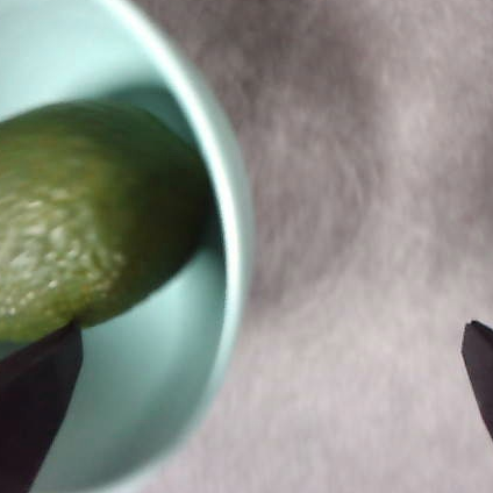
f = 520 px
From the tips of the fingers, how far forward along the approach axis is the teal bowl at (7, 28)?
~31 millimeters
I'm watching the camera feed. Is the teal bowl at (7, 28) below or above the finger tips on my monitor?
Above
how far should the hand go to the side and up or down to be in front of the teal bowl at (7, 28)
Left: 65 millimeters and up: 68 millimeters
